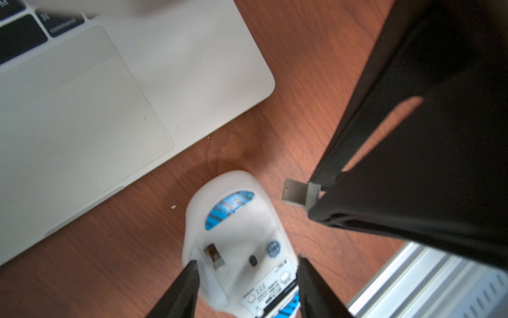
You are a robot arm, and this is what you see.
Across and up/down, how far is the laptop at column 115, row 89 from where the TCP is pointing? Roughly is fine.
=> Pointing the fingers straight at the laptop at column 115, row 89 calls for a shift of 9cm left and 8cm up.
Suppose you drive the end effector forward by 3cm. Would you still come up short of the laptop at column 115, row 89? Yes or no?
=> Yes
Camera distance of the white oval mouse at column 237, row 241? Roughly is fine.
=> Measured from the camera, the white oval mouse at column 237, row 241 is 10cm away.
